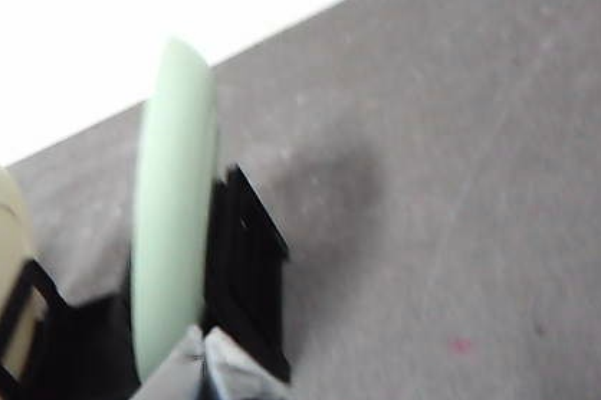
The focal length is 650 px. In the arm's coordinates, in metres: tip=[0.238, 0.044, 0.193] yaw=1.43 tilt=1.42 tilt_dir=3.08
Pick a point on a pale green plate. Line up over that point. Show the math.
Pale green plate: pixel (168, 206)
Going straight down, the gripper lands: below the image
Offset right in the image ≈ -0.035 m
Offset up in the image ≈ 0.147 m
Image right, in the arm's axes = (cos(yaw), sin(yaw)) = (cos(1.43), sin(1.43)) = (0.140, 0.990)
Image up, in the arm's axes = (-sin(yaw), cos(yaw)) = (-0.990, 0.140)
Move = offset right × image right + offset up × image up = -0.035 × (0.140, 0.990) + 0.147 × (-0.990, 0.140) = (-0.150, -0.014) m
Target = tip + move = (0.238, 0.044) + (-0.150, -0.014) = (0.088, 0.030) m
Length of the move = √((-0.150)² + (-0.014)²) = 0.151 m
Lined up before moving (within 0.02 m)? 0.151 ≥ 0.02, so no
